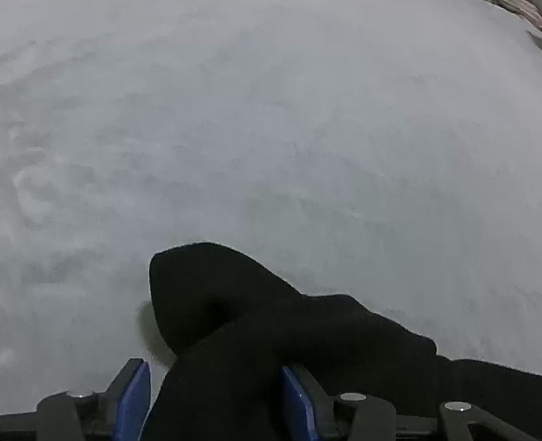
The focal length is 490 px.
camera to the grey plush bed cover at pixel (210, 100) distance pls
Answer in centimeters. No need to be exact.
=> The grey plush bed cover at pixel (210, 100) lies at roughly 35 cm from the camera.
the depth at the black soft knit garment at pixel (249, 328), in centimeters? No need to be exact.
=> From the lens, the black soft knit garment at pixel (249, 328) is about 15 cm away.
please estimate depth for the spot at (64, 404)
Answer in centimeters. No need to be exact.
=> The distance from the camera to the spot at (64, 404) is 9 cm.
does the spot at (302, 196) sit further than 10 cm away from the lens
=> Yes.
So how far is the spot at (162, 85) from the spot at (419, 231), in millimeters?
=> The spot at (162, 85) and the spot at (419, 231) sit about 212 mm from each other.
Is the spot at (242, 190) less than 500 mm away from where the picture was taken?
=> Yes.
